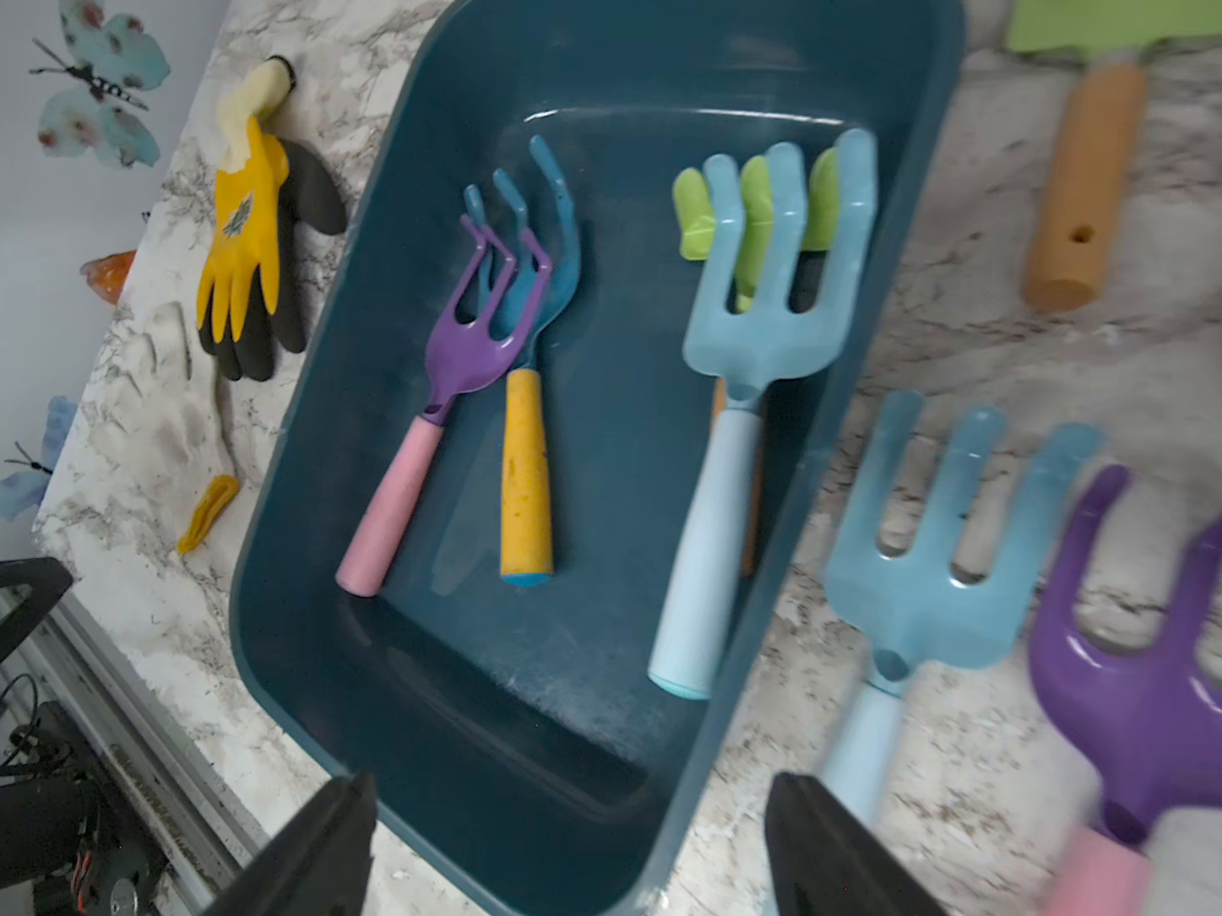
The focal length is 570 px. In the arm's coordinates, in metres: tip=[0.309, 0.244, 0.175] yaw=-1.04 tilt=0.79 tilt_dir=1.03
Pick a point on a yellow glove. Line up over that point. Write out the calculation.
Yellow glove: pixel (242, 323)
Going straight down, the gripper lands at: (689, 723)
Gap right in the picture ≈ -0.313 m
Gap up in the picture ≈ 0.217 m
Picture right, in the arm's axes = (cos(yaw), sin(yaw)) = (cos(-1.04), sin(-1.04)) = (0.506, -0.862)
Picture up, in the arm's axes = (-sin(yaw), cos(yaw)) = (0.862, 0.506)
Move = gap right × picture right + gap up × picture up = -0.313 × (0.506, -0.862) + 0.217 × (0.862, 0.506) = (0.029, 0.380) m
Goal = tip + move = (0.309, 0.244) + (0.029, 0.380) = (0.338, 0.624) m
Length of the move = √(0.029² + 0.380²) = 0.381 m
Lined up to begin with (within 0.02 m)? 0.381 ≥ 0.02, so no
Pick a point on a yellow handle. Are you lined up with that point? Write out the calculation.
Yellow handle: pixel (524, 485)
Going straight down, the gripper lands at: (689, 723)
Gap right in the picture ≈ -0.086 m
Gap up in the picture ≈ 0.090 m
Picture right, in the arm's axes = (cos(yaw), sin(yaw)) = (cos(-1.04), sin(-1.04)) = (0.506, -0.862)
Picture up, in the arm's axes = (-sin(yaw), cos(yaw)) = (0.862, 0.506)
Move = gap right × picture right + gap up × picture up = -0.086 × (0.506, -0.862) + 0.090 × (0.862, 0.506) = (0.034, 0.120) m
Goal = tip + move = (0.309, 0.244) + (0.034, 0.120) = (0.343, 0.364) m
Length of the move = √(0.034² + 0.120²) = 0.125 m
Lined up (within 0.02 m)? 0.125 ≥ 0.02, so no
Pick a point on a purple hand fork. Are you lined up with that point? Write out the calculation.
Purple hand fork: pixel (1183, 745)
Going straight down, the gripper lands at: (689, 723)
Gap right in the picture ≈ 0.140 m
Gap up in the picture ≈ -0.004 m
Picture right, in the arm's axes = (cos(yaw), sin(yaw)) = (cos(-1.04), sin(-1.04)) = (0.506, -0.862)
Picture up, in the arm's axes = (-sin(yaw), cos(yaw)) = (0.862, 0.506)
Move = gap right × picture right + gap up × picture up = 0.140 × (0.506, -0.862) + (-0.004) × (0.862, 0.506) = (0.067, -0.123) m
Goal = tip + move = (0.309, 0.244) + (0.067, -0.123) = (0.376, 0.121) m
Length of the move = √(0.067² + (-0.123)²) = 0.140 m
Lined up (within 0.02 m)? 0.140 ≥ 0.02, so no
